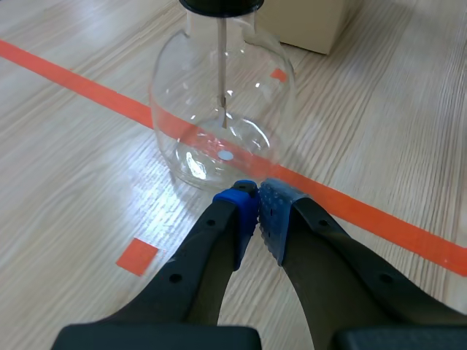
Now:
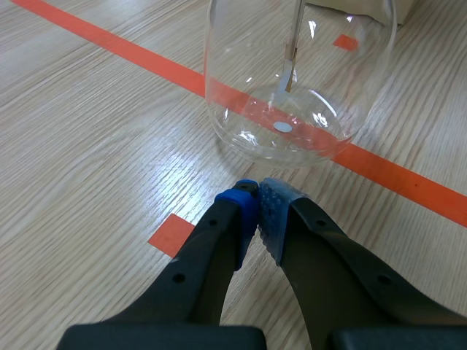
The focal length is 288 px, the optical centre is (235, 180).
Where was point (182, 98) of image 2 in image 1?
[140, 133]
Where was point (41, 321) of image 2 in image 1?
[32, 335]
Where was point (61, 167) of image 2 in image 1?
[38, 203]
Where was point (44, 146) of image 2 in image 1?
[20, 185]
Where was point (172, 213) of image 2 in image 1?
[135, 237]
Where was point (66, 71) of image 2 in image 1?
[35, 112]
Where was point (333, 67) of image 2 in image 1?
[270, 98]
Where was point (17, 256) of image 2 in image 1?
[5, 284]
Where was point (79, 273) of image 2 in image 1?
[60, 293]
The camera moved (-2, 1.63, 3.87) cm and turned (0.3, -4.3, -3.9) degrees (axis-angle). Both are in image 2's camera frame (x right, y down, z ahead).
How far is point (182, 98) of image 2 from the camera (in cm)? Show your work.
Match in image 1: (140, 133)
Lens distortion: small
Corrected for the turn = (140, 133) rotated by (-0.3, 4.3, 3.9) degrees = (167, 130)
Parallax in y = 130 - 98 = 32 px
Pixels from centre = 130 - 180 = -50 px
Depth = (focal length * move down - pixels from centre * move ahead) / parallax = (288 * 1.63 - (-50) * 3.87) / 32 = (469.44 - (-193.5)) / 32 = 662.94 / 32 = 20.7 cm
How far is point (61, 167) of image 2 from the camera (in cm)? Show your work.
Match in image 1: (38, 203)
Lens distortion: small
Corrected for the turn = (38, 203) rotated by (-0.3, 4.3, 3.9) degrees = (67, 191)
Parallax in y = 191 - 167 = 24 px
Pixels from centre = 191 - 180 = 11 px
Depth = (focal length * move down - pixels from centre * move ahead) / parallax = (288 * 1.63 - 11 * 3.87) / 24 = (469.44 - 42.57) / 24 = 426.87 / 24 = 17.8 cm
